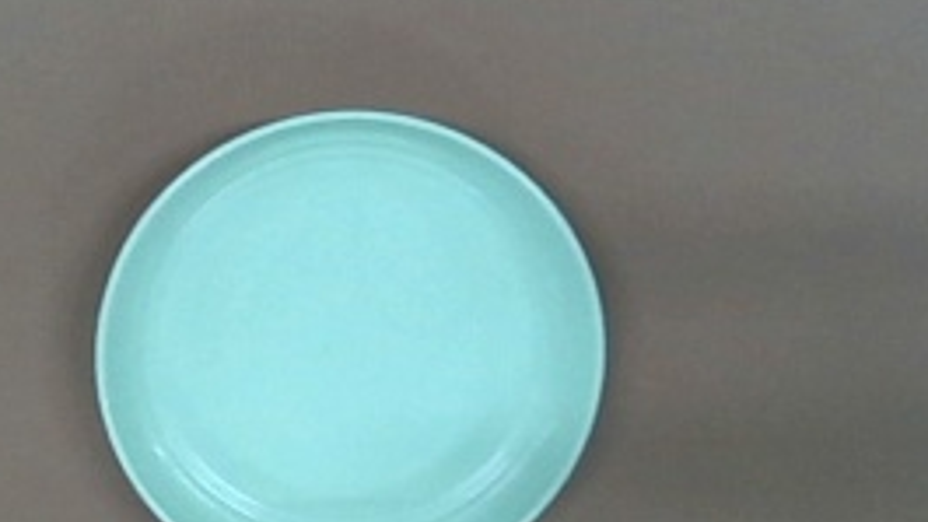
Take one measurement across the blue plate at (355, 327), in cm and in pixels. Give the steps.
True size: about 19.8 cm
Edge pixels: (99, 355), (604, 355)
Size in pixels = 604 - 99 = 505 px
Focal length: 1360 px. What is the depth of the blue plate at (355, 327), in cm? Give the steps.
Distance from the camera = focal length * true size / size in pixels = 1360 * 19.8 / 505 = 53.3 cm
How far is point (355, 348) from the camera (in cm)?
55.1
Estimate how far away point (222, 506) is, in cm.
56.1
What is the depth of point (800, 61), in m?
0.527
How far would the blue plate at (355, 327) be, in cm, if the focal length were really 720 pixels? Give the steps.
Distance from the camera = focal length * true size / size in pixels = 720 * 19.8 / 505 = 28.2 cm
